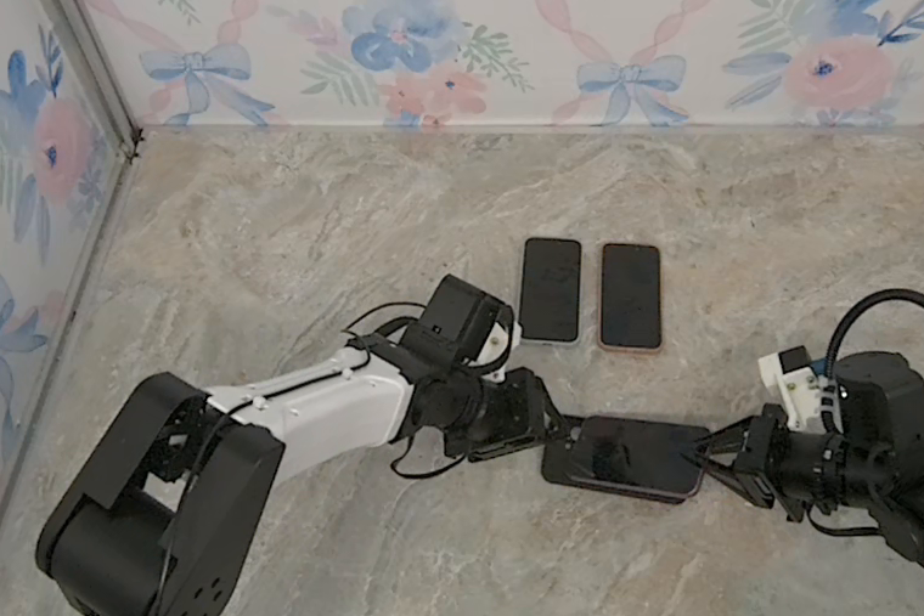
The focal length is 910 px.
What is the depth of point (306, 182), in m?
1.18
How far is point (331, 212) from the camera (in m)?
1.15
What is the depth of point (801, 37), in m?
1.16
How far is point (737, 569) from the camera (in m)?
0.87
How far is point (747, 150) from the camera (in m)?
1.22
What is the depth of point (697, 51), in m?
1.17
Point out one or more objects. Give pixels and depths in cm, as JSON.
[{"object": "black phone", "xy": [550, 286], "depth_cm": 107.1}]
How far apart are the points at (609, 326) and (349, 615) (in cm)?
41.1
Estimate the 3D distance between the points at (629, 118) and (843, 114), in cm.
29.8
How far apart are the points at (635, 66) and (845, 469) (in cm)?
62.8
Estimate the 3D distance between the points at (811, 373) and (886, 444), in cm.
14.3
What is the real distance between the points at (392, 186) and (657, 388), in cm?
42.9
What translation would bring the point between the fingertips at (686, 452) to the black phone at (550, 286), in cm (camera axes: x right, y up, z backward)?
-11.7, 14.1, -22.3
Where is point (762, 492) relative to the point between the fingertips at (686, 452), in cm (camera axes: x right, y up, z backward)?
4.9, -1.4, 7.9
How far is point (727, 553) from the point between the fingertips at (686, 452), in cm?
12.2
